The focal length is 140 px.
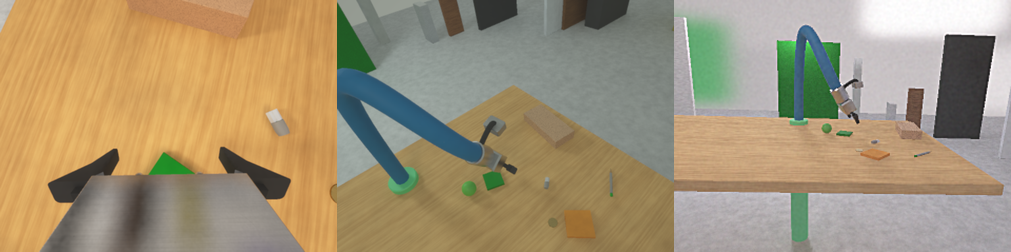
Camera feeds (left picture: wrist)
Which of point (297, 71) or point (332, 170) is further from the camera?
point (297, 71)

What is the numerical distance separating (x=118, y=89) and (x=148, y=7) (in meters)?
0.133

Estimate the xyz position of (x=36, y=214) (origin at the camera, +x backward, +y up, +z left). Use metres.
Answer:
(-0.186, -0.119, 0.177)

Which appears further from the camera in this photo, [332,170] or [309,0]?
[309,0]

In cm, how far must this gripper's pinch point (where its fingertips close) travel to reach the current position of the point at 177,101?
9.3

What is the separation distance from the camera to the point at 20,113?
0.210m

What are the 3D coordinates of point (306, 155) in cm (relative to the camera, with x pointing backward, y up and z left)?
(-17.9, -3.8, -17.7)

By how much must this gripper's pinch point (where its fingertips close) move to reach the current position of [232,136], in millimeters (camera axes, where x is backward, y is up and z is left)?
(-57, 11, -86)

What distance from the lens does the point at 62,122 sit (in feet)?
0.670

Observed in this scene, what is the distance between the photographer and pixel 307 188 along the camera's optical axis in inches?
6.81

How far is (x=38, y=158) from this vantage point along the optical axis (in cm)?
19.8

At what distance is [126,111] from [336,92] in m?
0.289

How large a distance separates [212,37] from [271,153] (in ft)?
0.607

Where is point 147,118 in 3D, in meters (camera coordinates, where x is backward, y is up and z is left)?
(-0.198, 0.011, 0.030)

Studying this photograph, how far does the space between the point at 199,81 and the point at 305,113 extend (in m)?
0.148

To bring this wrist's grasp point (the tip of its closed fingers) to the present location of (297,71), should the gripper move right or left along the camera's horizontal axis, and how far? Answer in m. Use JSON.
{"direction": "right", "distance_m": 0.181}

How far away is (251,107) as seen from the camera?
192 millimetres

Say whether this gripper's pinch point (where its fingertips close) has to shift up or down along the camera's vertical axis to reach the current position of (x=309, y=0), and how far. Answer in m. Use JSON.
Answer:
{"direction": "up", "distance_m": 0.217}

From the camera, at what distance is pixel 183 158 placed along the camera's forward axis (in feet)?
0.613

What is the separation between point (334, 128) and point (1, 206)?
458mm

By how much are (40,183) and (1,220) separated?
0.069 metres

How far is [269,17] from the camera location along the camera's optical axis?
0.211 meters

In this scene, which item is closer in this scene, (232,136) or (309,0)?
(232,136)

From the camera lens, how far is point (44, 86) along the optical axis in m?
0.215

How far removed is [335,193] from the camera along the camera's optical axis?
16.9cm
